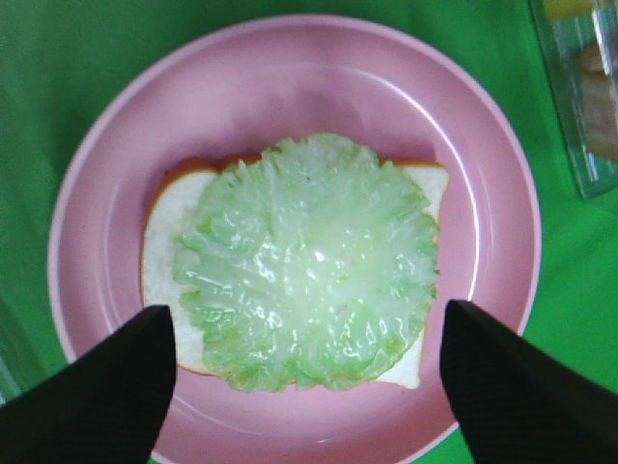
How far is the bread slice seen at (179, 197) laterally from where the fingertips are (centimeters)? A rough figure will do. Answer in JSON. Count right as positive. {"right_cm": -5}
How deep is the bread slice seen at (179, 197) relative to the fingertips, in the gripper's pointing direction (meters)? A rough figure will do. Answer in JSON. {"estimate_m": 0.08}
